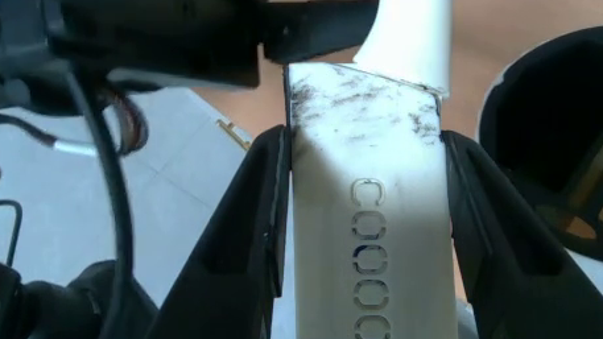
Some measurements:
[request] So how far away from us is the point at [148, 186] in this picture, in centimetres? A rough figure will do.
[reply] 144 centimetres.
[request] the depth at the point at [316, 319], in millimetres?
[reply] 118 millimetres.
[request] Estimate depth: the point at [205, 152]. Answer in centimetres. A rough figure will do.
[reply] 149 centimetres.
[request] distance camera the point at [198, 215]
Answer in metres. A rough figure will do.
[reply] 1.52 metres.
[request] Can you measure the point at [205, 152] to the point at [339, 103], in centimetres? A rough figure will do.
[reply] 140 centimetres.
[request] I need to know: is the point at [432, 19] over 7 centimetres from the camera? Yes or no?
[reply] Yes.
